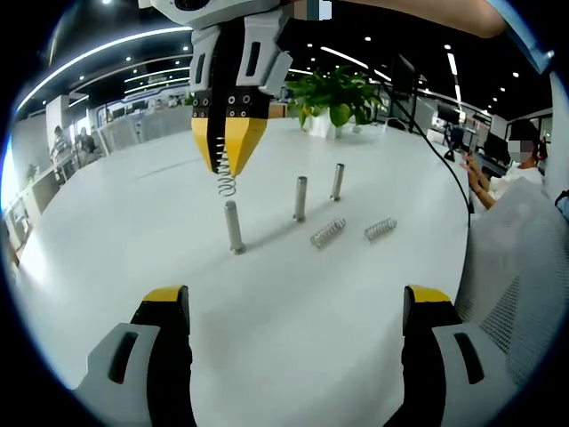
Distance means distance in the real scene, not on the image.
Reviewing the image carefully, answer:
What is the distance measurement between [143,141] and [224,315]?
1.077m

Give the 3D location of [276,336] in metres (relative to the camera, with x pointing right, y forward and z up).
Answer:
(-0.011, 0.119, -0.098)

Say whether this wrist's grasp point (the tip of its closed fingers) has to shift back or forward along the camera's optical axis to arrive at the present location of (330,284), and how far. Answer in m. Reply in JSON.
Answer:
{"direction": "forward", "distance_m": 0.049}

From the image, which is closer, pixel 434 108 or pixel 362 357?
pixel 362 357

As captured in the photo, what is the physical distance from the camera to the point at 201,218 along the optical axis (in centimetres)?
23.9

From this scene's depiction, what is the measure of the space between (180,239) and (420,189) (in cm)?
46.3

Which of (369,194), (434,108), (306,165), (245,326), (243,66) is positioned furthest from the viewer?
(434,108)

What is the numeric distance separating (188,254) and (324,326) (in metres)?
0.158

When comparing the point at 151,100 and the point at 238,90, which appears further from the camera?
the point at 151,100

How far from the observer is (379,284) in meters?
0.161

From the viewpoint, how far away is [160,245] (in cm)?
18.7

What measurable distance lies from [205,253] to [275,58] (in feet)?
0.630

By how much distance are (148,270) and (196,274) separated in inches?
2.48

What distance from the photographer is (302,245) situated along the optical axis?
0.208m

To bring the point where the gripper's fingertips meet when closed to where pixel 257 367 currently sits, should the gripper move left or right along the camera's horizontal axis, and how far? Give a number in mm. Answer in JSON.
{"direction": "left", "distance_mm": 28}

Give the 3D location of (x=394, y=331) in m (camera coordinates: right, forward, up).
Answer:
(0.086, 0.117, -0.104)

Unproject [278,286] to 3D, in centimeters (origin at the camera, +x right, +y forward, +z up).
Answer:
(-1.2, 16.1, -7.1)

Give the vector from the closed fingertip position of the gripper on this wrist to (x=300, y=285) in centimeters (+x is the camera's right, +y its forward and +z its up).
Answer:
(0.4, 4.7, -1.2)

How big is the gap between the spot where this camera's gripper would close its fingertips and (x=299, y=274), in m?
0.059

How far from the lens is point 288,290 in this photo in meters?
0.157

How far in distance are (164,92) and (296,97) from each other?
577.4 centimetres

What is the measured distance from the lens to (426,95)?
3.740m

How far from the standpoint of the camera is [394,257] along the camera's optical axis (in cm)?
19.1

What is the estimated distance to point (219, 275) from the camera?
0.542 ft

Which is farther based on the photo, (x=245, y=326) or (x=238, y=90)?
(x=245, y=326)

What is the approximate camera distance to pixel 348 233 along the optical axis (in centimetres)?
22.7

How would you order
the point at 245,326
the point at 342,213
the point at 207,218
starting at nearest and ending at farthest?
the point at 245,326 < the point at 207,218 < the point at 342,213
